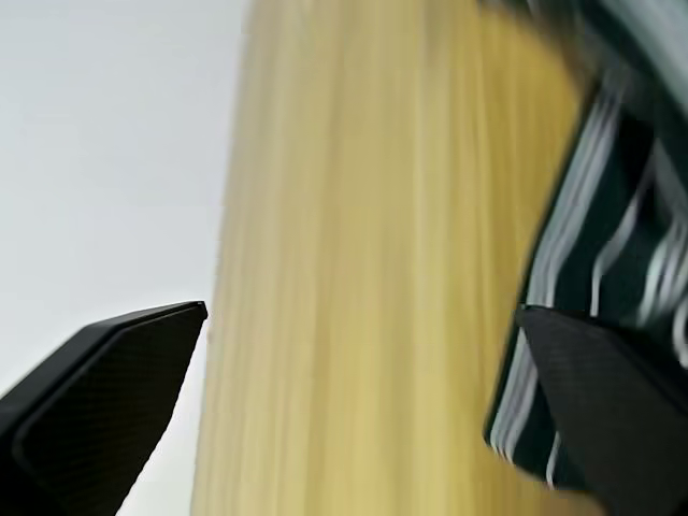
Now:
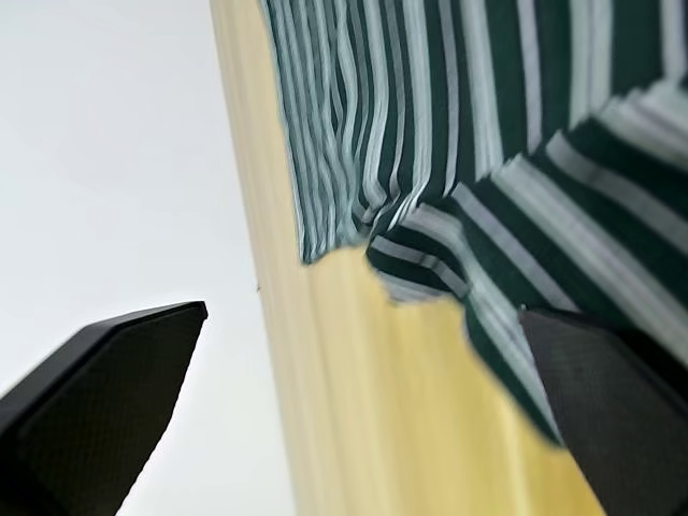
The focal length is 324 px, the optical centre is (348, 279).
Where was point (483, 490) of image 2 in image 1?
out of view
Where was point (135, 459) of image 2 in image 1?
on the gripper
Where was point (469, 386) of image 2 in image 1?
out of view
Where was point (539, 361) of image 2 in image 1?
on the gripper
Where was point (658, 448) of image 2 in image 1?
on the gripper
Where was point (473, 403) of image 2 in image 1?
out of view
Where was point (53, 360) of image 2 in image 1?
on the gripper
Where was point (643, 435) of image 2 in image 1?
on the gripper
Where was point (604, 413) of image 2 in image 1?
on the gripper
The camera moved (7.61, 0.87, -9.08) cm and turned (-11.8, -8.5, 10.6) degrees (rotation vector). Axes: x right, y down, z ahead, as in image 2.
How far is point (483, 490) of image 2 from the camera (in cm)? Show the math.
In image 1: out of view, so can't triangulate
Depth ~ 16.7 cm
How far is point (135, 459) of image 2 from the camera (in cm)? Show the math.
In image 1: it moves with the camera, so can't triangulate
Depth ~ 6.7 cm
